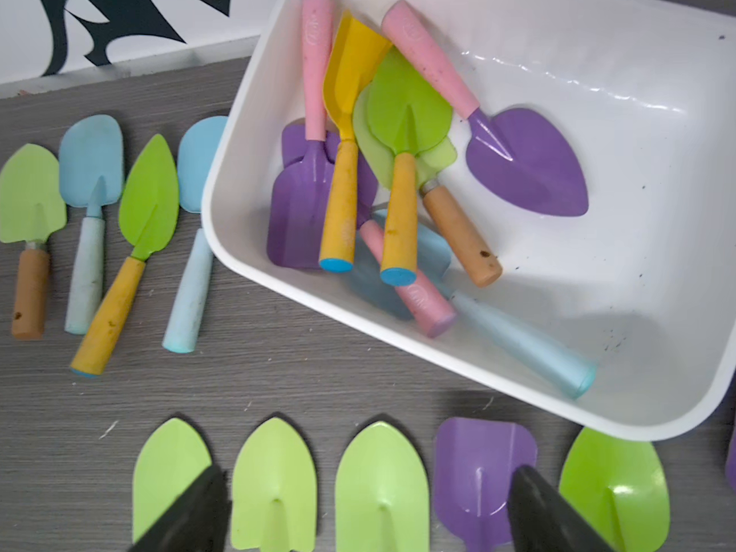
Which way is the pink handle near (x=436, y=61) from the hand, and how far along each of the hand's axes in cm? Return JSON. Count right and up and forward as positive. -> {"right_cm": 4.5, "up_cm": 8.5, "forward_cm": 27.0}
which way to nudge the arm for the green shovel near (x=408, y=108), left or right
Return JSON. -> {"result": "right"}
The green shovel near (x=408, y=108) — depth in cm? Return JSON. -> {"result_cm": 31.5}
